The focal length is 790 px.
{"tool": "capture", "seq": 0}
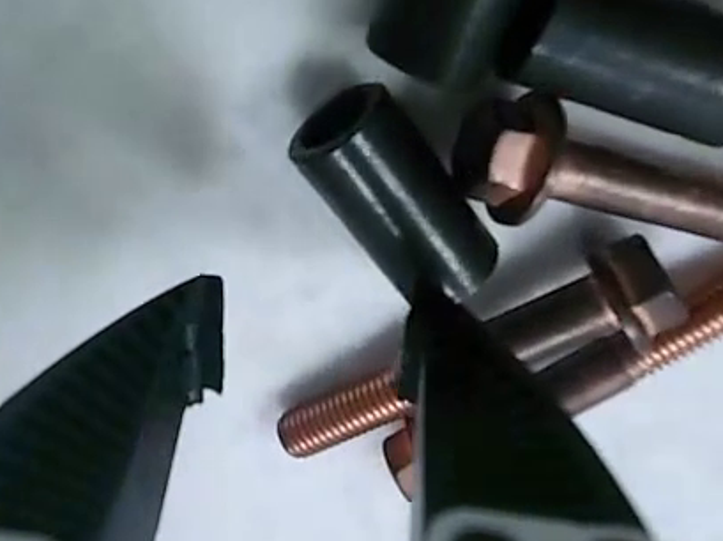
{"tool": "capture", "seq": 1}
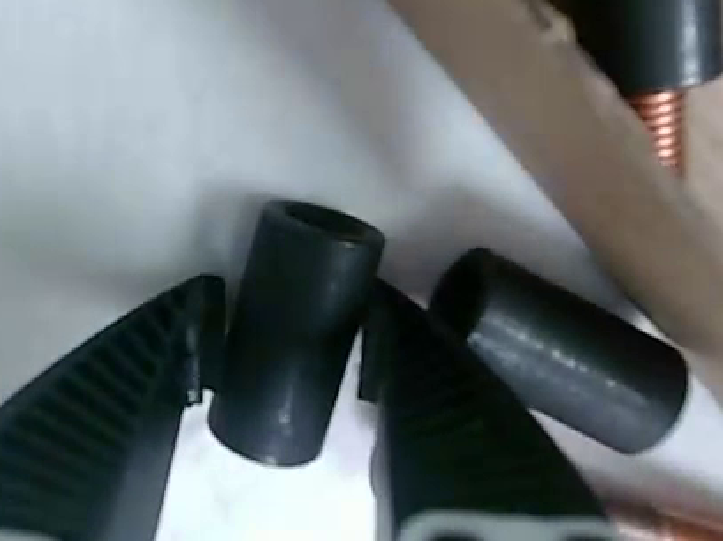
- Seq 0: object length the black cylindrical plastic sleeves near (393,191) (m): 0.04
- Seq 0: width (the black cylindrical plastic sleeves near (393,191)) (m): 0.02
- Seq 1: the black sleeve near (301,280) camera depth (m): 0.12
